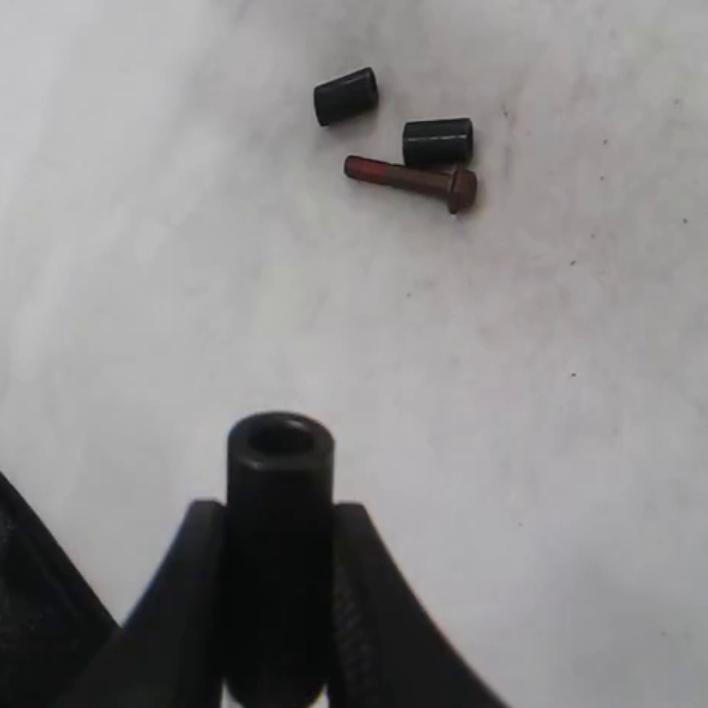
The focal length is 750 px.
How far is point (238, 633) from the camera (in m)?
0.106
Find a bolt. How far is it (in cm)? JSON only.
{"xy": [454, 188], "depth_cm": 32.5}
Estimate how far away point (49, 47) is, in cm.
47.2
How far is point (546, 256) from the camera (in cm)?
31.1
